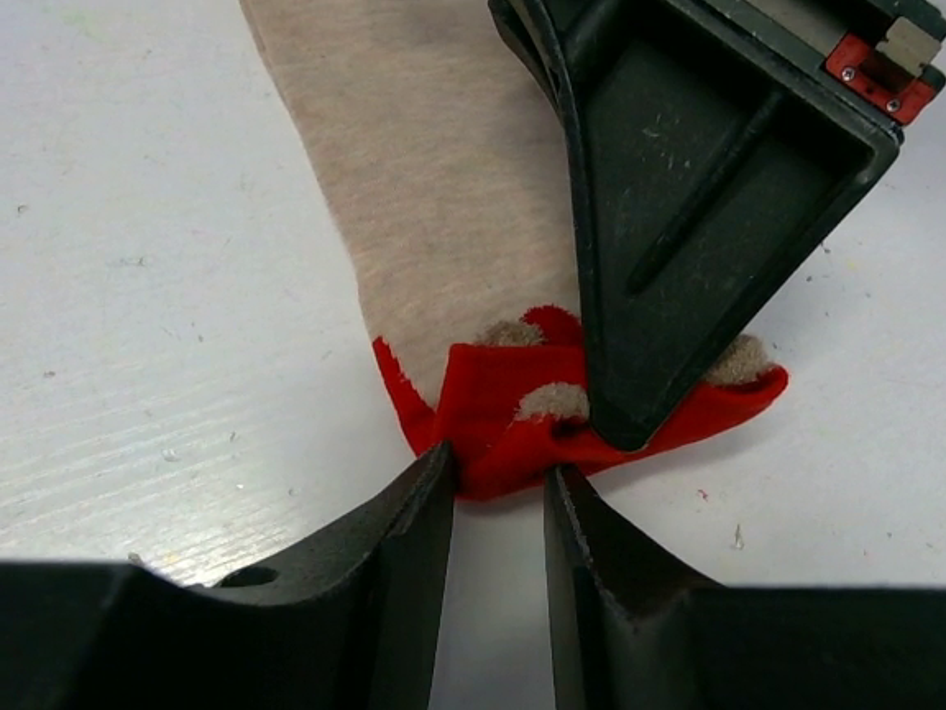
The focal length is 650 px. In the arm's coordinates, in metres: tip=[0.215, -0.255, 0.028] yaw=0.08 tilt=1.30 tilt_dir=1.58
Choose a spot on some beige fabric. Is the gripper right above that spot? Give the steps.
Beige fabric: at (432, 138)
Where the gripper would land: (496, 463)
Gap right in the picture ≈ -0.021 m
Gap up in the picture ≈ 0.104 m
Picture right, in the arm's axes = (cos(yaw), sin(yaw)) = (cos(0.08), sin(0.08)) = (0.997, 0.080)
Picture up, in the arm's axes = (-sin(yaw), cos(yaw)) = (-0.080, 0.997)
Move = gap right · picture right + gap up · picture up = -0.021 · (0.997, 0.080) + 0.104 · (-0.080, 0.997) = (-0.029, 0.102) m
Target = tip + move = (0.215, -0.255) + (-0.029, 0.102) = (0.186, -0.153) m
Distance to move = √((-0.029)² + 0.102²) = 0.106 m
Lined up (within 0.02 m)? 0.106 ≥ 0.02, so no
